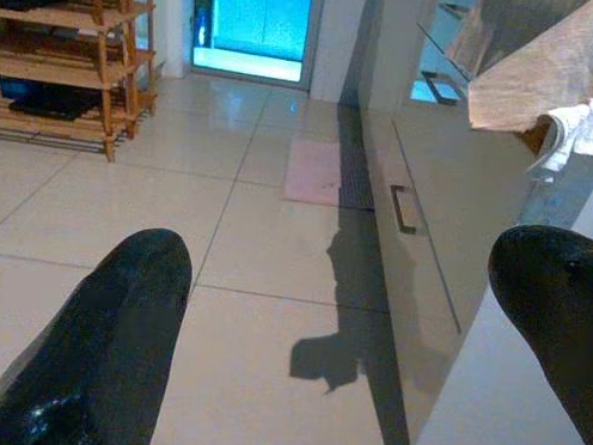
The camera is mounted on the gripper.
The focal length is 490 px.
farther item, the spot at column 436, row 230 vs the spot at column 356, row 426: The spot at column 356, row 426.
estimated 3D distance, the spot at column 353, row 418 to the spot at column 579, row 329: 89.3 centimeters.
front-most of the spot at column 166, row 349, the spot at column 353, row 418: The spot at column 166, row 349.
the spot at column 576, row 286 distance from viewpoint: 7.5 centimeters.
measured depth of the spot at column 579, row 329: 7.7 centimeters.
